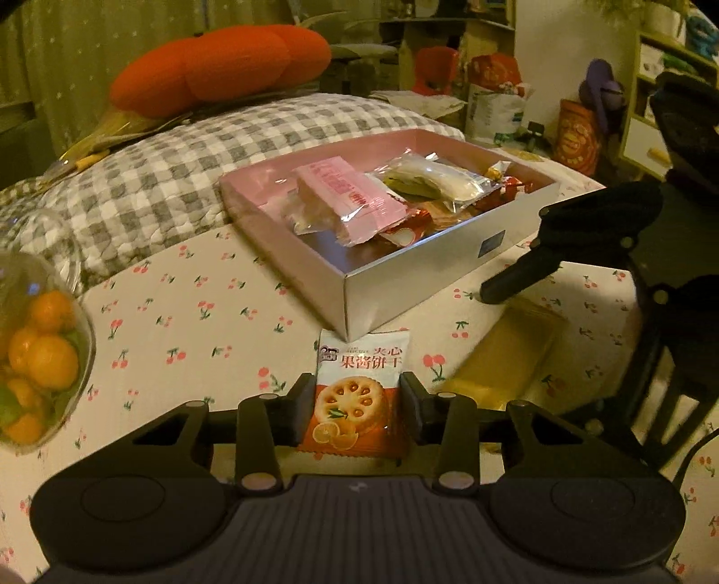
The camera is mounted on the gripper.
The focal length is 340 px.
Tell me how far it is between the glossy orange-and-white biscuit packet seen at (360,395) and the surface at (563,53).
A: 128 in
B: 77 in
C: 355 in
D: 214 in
B: 77 in
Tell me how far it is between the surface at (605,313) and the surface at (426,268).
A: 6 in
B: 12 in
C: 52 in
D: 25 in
A: 6 in
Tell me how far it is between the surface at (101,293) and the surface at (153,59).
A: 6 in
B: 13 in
B: 13 in
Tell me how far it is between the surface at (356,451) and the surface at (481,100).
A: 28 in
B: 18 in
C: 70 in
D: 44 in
C: 70 in
